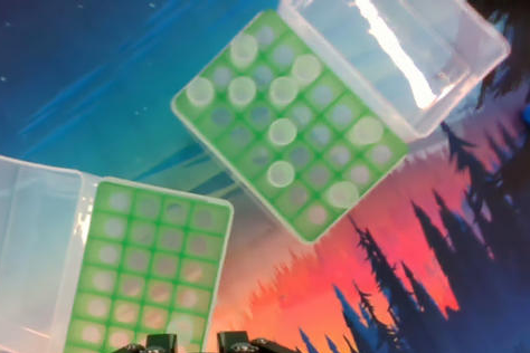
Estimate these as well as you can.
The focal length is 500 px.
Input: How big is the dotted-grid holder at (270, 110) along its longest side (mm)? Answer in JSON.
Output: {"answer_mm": 119}
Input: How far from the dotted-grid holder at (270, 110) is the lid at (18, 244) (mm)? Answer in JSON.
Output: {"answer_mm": 265}
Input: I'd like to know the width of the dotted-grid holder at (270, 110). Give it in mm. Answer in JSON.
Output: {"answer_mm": 84}
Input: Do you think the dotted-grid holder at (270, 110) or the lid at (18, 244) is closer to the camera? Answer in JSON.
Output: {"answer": "dotted-grid holder"}
